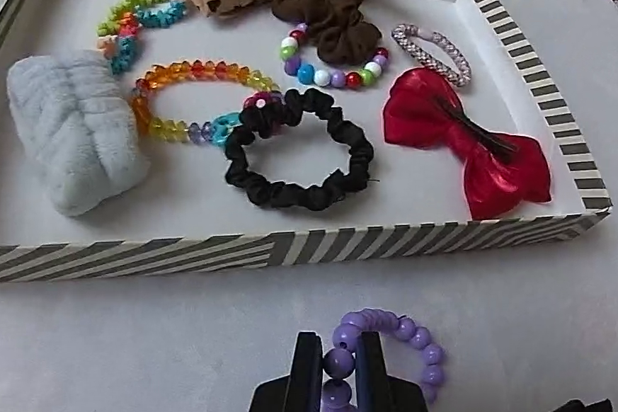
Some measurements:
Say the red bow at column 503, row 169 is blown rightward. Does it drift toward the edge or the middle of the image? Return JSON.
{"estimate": "the edge"}

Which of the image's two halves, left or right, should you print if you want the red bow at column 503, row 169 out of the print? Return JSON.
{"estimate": "left"}

